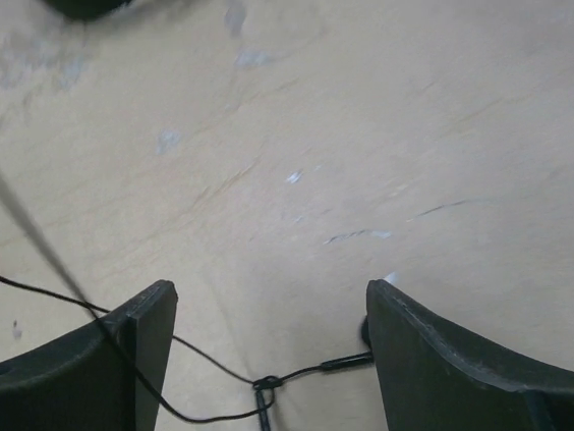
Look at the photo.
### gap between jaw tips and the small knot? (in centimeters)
about 6.6 cm

